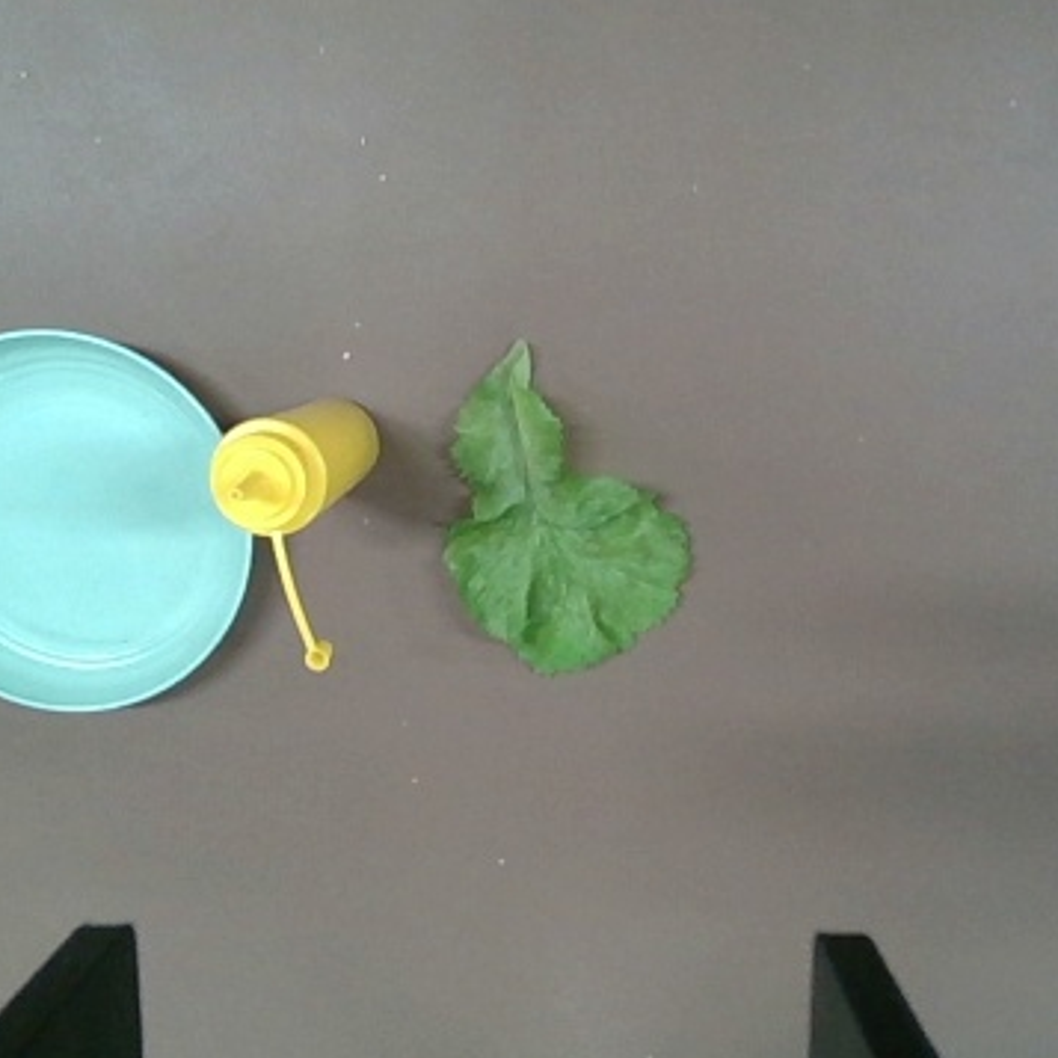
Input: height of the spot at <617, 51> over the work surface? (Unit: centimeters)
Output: 0.0cm
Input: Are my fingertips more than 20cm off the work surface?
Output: yes
